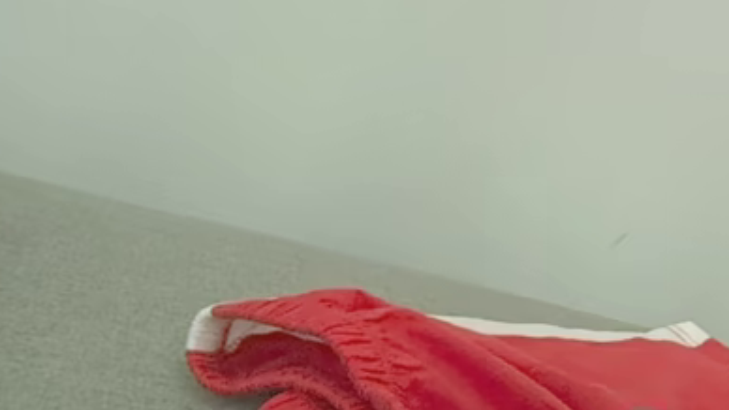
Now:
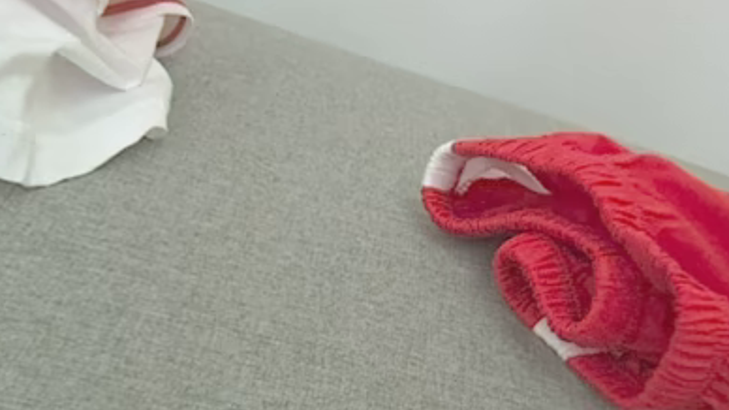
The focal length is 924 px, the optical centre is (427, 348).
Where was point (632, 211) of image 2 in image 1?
[379, 367]
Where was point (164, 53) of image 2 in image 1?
out of view
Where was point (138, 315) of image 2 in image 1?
out of view
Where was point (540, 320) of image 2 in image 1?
out of view
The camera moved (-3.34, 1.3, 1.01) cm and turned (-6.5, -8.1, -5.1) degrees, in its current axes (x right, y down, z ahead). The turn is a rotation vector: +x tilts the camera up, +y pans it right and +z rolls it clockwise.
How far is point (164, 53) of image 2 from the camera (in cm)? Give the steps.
Same point in image 1: out of view, so can't triangulate
Depth ≈ 35.3 cm
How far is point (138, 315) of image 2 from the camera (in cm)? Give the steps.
Same point in image 1: out of view, so can't triangulate
Depth ≈ 24.1 cm
